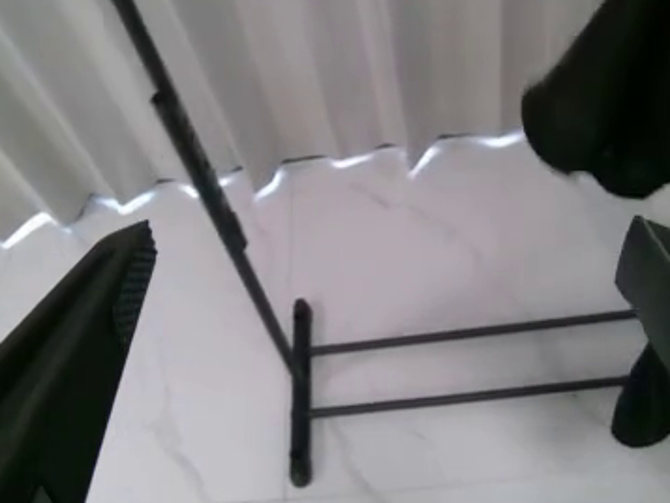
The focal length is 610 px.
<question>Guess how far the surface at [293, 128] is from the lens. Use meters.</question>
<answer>1.61</answer>
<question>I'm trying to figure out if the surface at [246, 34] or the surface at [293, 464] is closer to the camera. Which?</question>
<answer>surface at [293, 464]</answer>
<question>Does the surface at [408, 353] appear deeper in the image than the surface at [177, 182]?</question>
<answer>No.</answer>
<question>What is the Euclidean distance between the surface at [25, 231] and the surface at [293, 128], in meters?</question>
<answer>0.81</answer>
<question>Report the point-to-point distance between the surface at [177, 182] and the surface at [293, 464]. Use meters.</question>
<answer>0.90</answer>
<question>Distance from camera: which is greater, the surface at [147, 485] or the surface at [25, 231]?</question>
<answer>surface at [25, 231]</answer>
